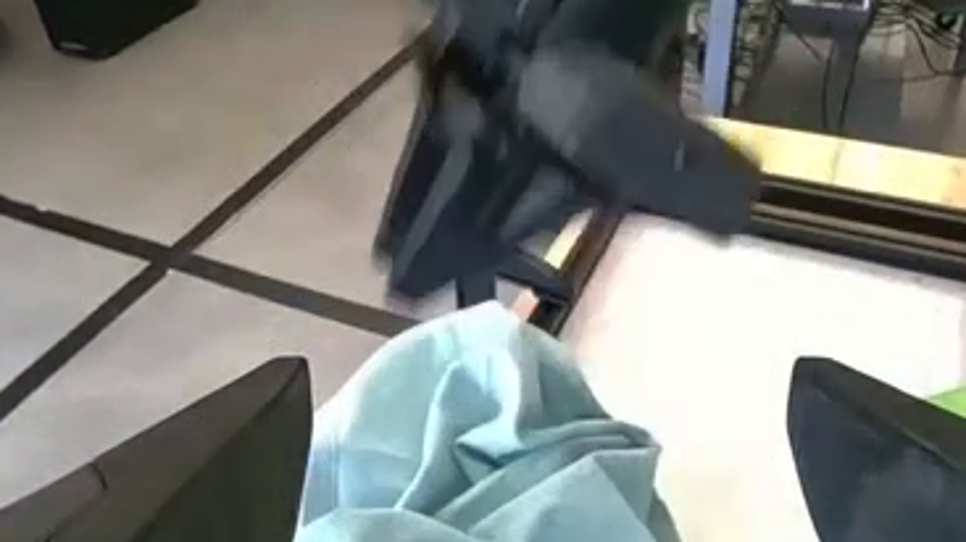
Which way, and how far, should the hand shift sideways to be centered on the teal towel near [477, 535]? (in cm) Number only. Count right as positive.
-1.2

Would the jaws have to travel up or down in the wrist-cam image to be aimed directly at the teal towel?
down

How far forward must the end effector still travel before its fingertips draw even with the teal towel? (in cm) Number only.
17.2

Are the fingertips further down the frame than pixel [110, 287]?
yes

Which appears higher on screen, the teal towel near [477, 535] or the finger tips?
the finger tips

